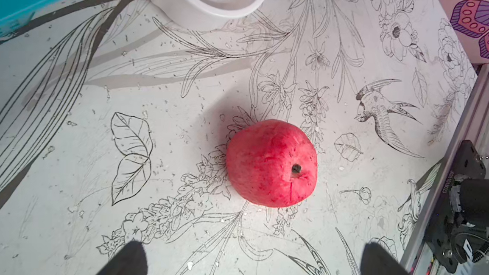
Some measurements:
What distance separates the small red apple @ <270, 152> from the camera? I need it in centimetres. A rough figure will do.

22

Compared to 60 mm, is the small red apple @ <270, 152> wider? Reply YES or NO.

YES

